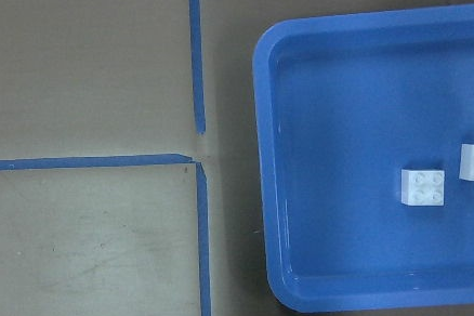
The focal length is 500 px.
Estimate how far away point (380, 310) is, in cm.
49.0
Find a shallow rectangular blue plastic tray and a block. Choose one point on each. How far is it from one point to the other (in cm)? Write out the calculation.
Shallow rectangular blue plastic tray: at (367, 96), depth ≈ 47.5 cm
Block: at (422, 185), depth ≈ 45.8 cm
Gap in the image plane ≈ 9.5 cm
Depth gap = 47.5 − 45.8 = 1.7 cm
Distance = √(gap in the image plane² + depth gap²) = √(9.5² + 1.7²) = 9.7 cm
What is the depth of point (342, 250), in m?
0.49
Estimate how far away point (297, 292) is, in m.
0.47
